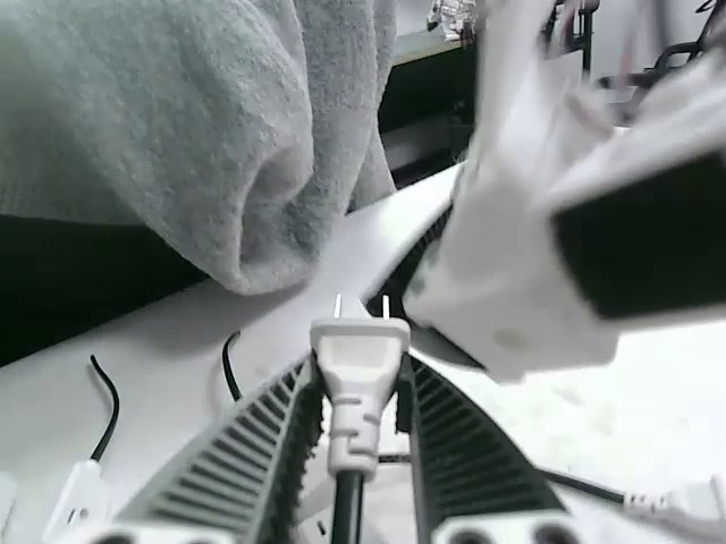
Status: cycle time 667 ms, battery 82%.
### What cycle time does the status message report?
667 ms

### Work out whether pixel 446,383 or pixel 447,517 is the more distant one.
pixel 446,383

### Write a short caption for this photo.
Gripper holding a white two-prong plug

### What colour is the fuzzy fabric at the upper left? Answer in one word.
Grey

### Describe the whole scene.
A ribbed black gripper holds a white two-prong plug with its prongs pointing up, above a white surface. Grey fabric hangs at the upper left, and a blurry white object with a black part fills much of the right side. Dark cords and other white connectors lie on the surface below.

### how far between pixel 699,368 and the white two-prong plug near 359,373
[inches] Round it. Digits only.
9

